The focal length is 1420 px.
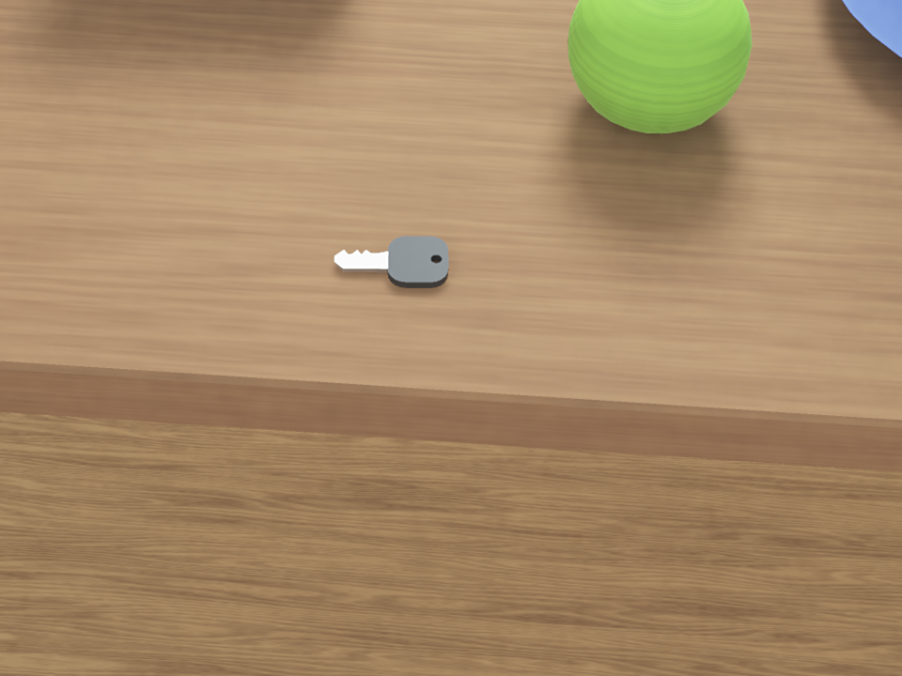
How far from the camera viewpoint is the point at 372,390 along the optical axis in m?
0.473

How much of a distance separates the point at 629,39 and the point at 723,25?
34mm

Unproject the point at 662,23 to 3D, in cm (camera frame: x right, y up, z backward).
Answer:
(7.5, 11.1, -50.0)

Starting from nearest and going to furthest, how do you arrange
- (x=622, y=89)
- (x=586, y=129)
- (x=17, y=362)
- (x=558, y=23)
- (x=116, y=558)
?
1. (x=17, y=362)
2. (x=622, y=89)
3. (x=586, y=129)
4. (x=558, y=23)
5. (x=116, y=558)

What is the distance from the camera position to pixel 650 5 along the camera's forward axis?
50.2 centimetres

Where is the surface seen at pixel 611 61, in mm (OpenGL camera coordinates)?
(57, 99, -509)

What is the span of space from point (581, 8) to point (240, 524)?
0.916 m

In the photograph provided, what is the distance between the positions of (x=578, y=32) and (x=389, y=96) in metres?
0.082

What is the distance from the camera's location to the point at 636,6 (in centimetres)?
50.3

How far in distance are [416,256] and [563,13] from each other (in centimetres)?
14.9

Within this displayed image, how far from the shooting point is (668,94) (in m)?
0.508

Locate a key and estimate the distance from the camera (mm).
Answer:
(403, 262), 501 mm

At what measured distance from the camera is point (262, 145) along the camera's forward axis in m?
0.540

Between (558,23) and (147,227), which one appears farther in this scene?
(558,23)

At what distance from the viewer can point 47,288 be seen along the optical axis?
0.495 meters

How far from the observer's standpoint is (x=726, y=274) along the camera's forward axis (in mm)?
506

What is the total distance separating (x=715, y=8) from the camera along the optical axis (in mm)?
505

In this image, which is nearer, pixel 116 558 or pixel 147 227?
pixel 147 227
